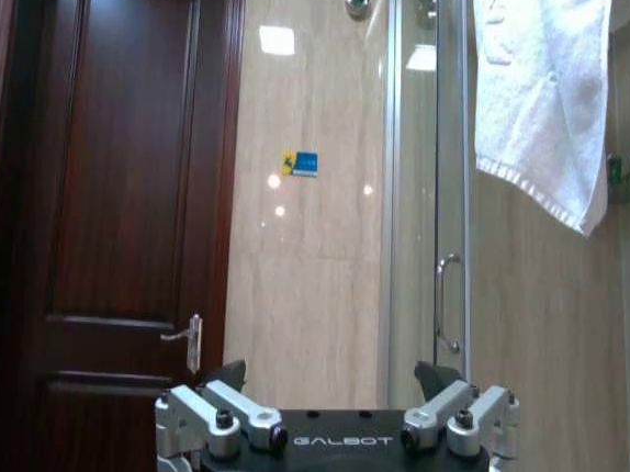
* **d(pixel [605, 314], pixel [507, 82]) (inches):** 40
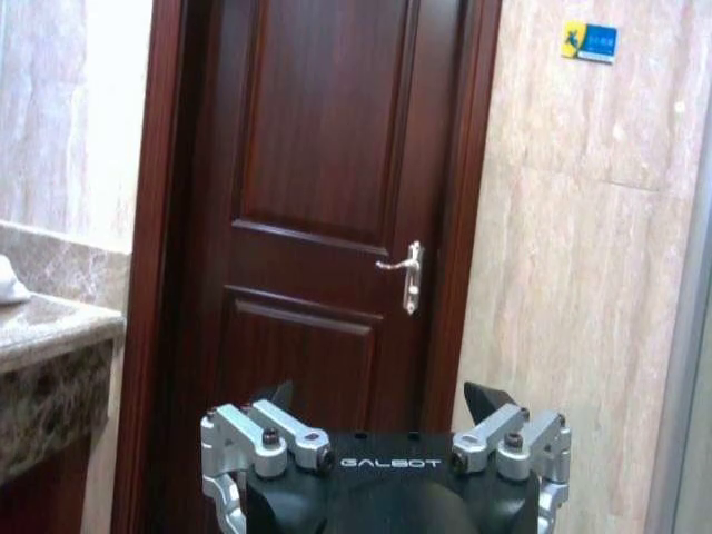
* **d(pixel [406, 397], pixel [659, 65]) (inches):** 34
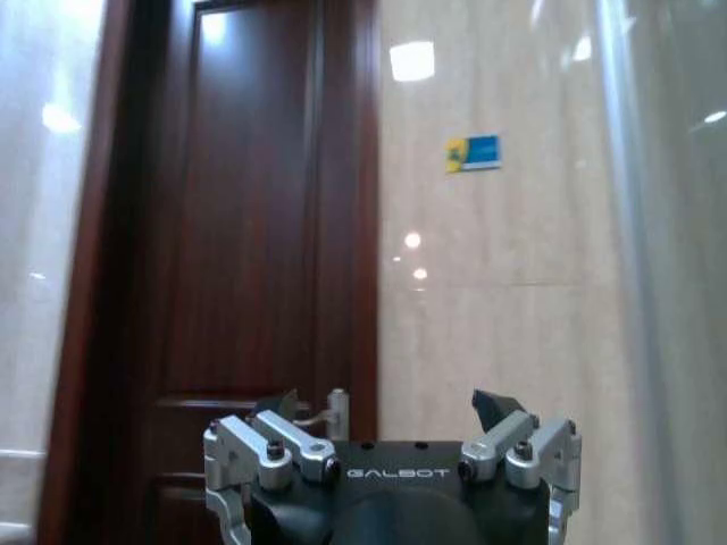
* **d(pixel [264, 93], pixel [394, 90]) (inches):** 16
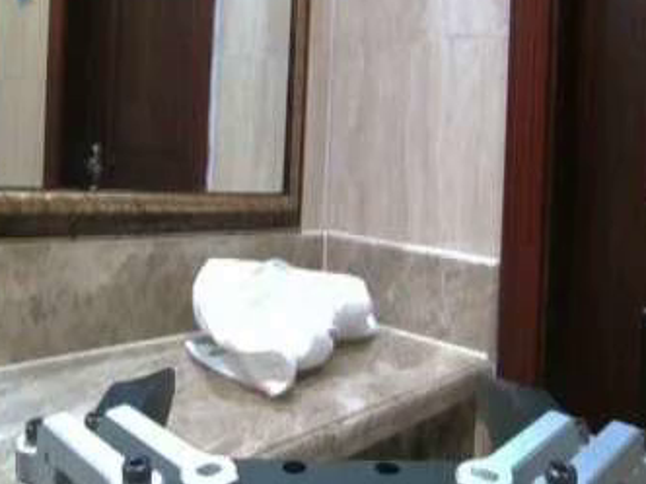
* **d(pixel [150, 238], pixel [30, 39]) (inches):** 52
